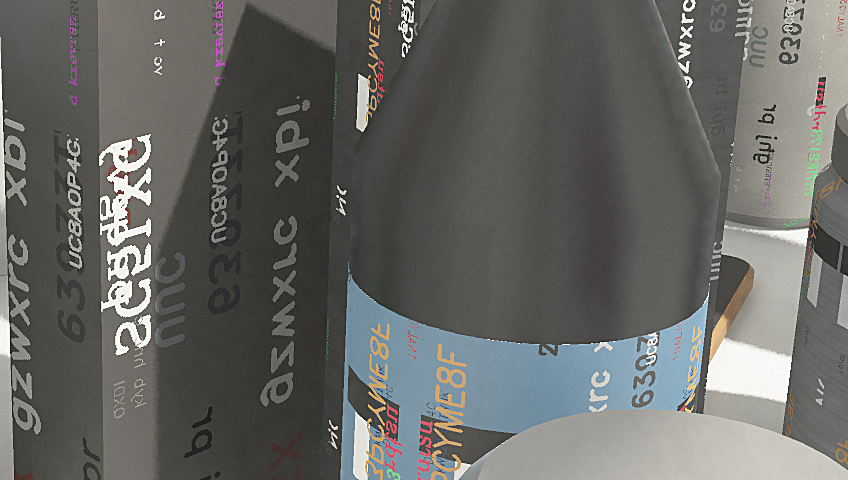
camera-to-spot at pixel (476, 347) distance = 32.5 cm.
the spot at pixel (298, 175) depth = 48.8 cm.
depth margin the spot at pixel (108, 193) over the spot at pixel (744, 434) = 14.2 cm.
